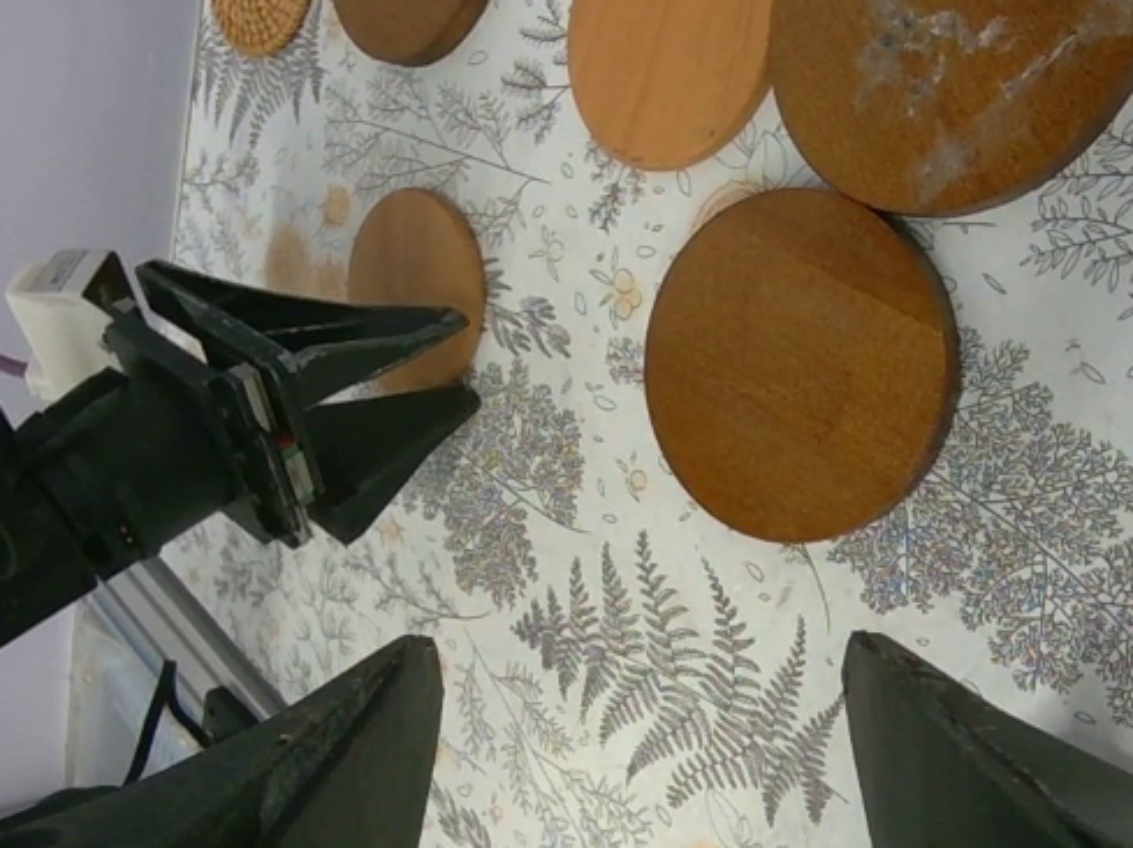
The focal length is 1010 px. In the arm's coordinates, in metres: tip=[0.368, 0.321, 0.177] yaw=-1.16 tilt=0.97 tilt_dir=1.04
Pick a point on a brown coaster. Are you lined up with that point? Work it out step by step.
Brown coaster: pixel (805, 341)
Going straight down, the gripper lands at: (1047, 531)
Error right in the picture ~ -0.070 m
Error up in the picture ~ 0.054 m
Picture right, in the arm's axes = (cos(yaw), sin(yaw)) = (cos(-1.16), sin(-1.16)) = (0.399, -0.917)
Picture up, in the arm's axes = (-sin(yaw), cos(yaw)) = (0.917, 0.399)
Move = error right * picture right + error up * picture up = -0.070 * (0.399, -0.917) + 0.054 * (0.917, 0.399) = (0.022, 0.086) m
Goal = tip + move = (0.368, 0.321) + (0.022, 0.086) = (0.390, 0.407) m
Distance to move = sqrt(0.022**2 + 0.086**2) = 0.089 m
Lined up (within 0.02 m)? 0.089 >= 0.02, so no
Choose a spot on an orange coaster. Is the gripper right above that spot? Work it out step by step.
Orange coaster: pixel (668, 22)
Going straight down, the gripper lands at: (1047, 531)
Error right in the picture ~ -0.124 m
Error up in the picture ~ 0.159 m
Picture right, in the arm's axes = (cos(yaw), sin(yaw)) = (cos(-1.16), sin(-1.16)) = (0.399, -0.917)
Picture up, in the arm's axes = (-sin(yaw), cos(yaw)) = (0.917, 0.399)
Move = error right * picture right + error up * picture up = -0.124 * (0.399, -0.917) + 0.159 * (0.917, 0.399) = (0.096, 0.177) m
Goal = tip + move = (0.368, 0.321) + (0.096, 0.177) = (0.464, 0.498) m
Distance to move = sqrt(0.096**2 + 0.177**2) = 0.201 m
Lined up (within 0.02 m)? 0.201 >= 0.02, so no
